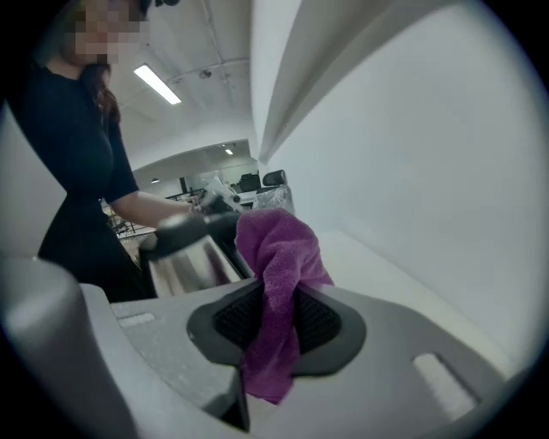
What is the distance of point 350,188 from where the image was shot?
1.361 ft

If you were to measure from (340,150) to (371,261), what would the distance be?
0.382 metres

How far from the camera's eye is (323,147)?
1.679 ft

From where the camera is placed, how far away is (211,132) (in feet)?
8.310

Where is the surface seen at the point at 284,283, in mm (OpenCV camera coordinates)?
(5, 51, 91)

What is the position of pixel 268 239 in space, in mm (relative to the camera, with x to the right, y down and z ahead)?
(-8, 20, 107)

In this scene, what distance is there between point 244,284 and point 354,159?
44.7 cm

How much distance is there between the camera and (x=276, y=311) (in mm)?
85

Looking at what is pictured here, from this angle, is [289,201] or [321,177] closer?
[321,177]

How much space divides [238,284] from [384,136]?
40.5 cm

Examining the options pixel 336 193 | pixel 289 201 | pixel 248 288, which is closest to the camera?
pixel 248 288

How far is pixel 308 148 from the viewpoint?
656 mm

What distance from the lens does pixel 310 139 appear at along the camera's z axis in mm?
599

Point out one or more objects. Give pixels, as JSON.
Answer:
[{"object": "ceiling strip light", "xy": [158, 85]}]

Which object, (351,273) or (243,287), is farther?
(351,273)

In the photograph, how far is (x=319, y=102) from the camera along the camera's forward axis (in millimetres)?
428

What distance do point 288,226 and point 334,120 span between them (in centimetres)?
49.9

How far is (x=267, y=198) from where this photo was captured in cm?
130.7
